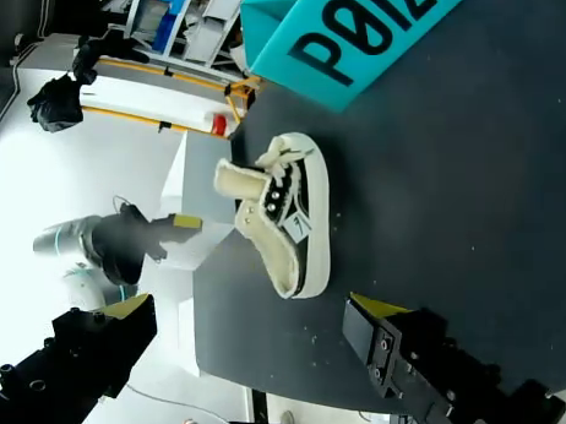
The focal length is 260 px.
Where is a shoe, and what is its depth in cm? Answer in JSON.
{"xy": [281, 224], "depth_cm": 33.2}
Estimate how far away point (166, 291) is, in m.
1.613
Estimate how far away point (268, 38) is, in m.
0.366
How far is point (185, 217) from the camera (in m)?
0.362
